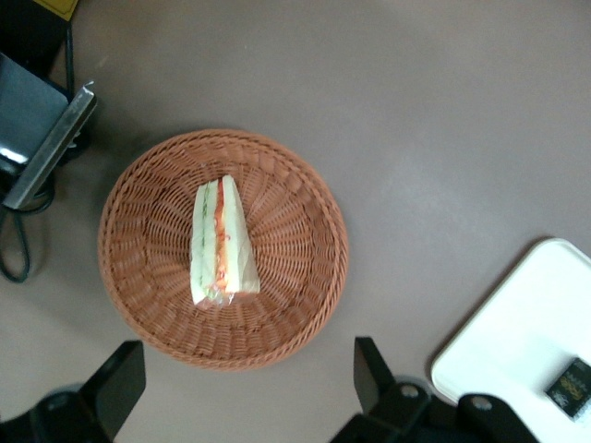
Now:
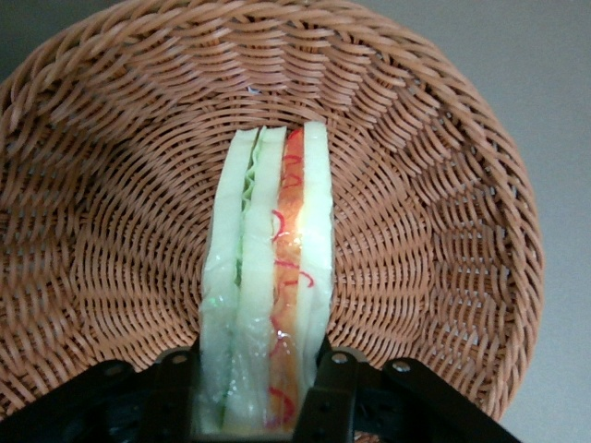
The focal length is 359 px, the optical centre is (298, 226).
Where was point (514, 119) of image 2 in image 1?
[333, 139]
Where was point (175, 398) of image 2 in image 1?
on the gripper
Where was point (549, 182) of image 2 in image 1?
[360, 164]
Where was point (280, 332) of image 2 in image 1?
[224, 256]
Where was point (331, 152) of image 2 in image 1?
[245, 181]
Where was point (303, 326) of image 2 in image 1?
[231, 253]
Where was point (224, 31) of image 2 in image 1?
[183, 151]
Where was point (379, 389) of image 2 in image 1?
on the gripper
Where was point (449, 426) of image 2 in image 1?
on the gripper
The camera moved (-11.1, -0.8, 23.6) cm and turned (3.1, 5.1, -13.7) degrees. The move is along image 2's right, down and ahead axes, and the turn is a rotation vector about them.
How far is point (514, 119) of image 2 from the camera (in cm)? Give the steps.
In image 1: (333, 139)
Lens distortion: small
Without the rotation = (333, 139) rotated by (-3.1, -5.1, 13.7) degrees = (318, 166)
Shift in x = 318 - 514 = -196 px
Pixels from centre = 318 - 298 = 20 px
Depth = (focal length * move right - pixels from centre * move ahead) / shift = (359 * (-11.1) - 20 * 23.6) / (-196) = (-3984.9 - 472) / (-196) = -4456.9 / (-196) = 22.7 cm
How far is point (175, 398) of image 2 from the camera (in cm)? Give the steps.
In image 1: it moves with the camera, so can't triangulate
Depth: about 9.4 cm
